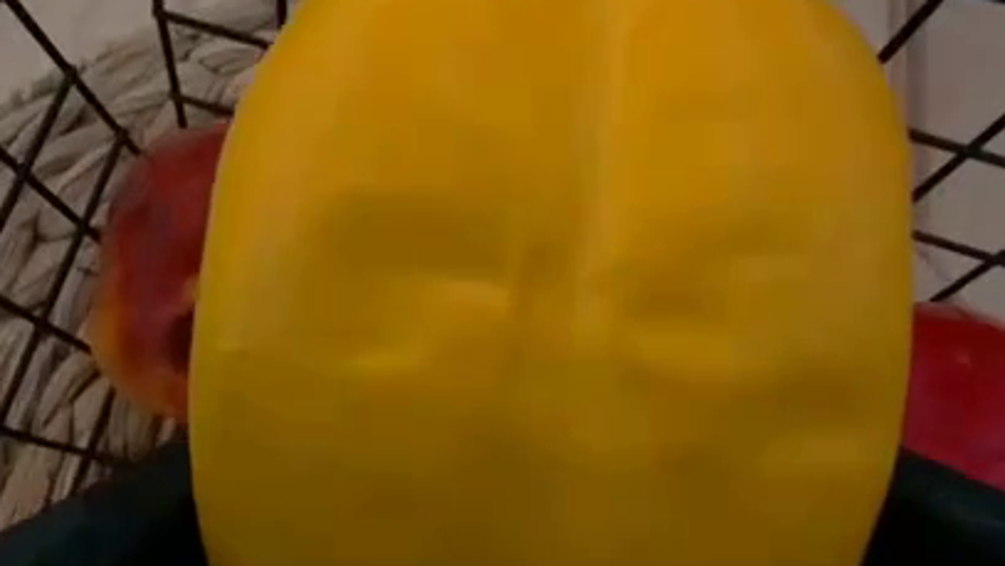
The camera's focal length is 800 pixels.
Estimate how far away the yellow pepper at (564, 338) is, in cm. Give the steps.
Real size ≈ 6.3 cm
Endpoints: (193, 338), (909, 338)
Apparent size = 909 − 193 = 716 px
Depth = focal length × real size / apparent size = 800 × 6.3 / 716 = 7.0 cm
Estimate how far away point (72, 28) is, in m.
0.252
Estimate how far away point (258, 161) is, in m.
0.068
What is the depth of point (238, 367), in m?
0.068
